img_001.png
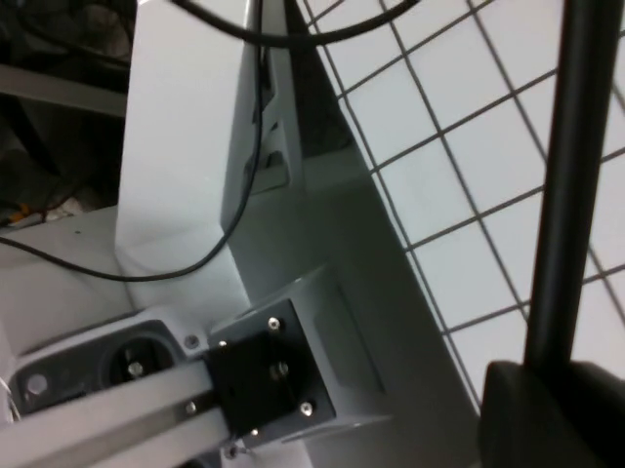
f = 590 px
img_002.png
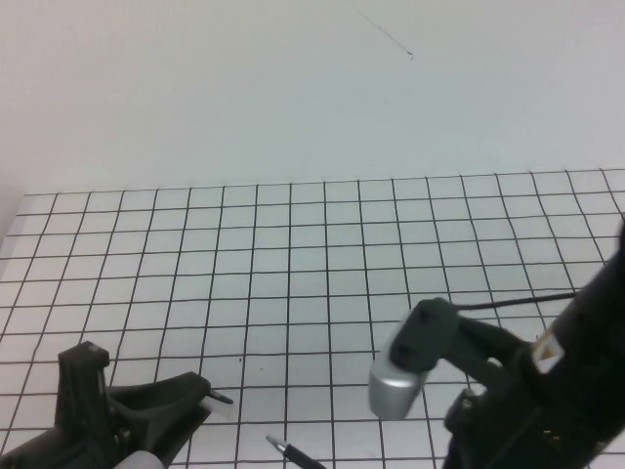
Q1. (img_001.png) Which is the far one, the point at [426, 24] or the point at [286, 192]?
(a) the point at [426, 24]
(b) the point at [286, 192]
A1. b

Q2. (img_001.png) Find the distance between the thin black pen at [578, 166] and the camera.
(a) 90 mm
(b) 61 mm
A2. a

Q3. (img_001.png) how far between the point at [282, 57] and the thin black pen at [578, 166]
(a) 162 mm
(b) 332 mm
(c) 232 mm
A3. b

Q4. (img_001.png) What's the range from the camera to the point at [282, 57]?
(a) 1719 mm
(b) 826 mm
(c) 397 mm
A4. c

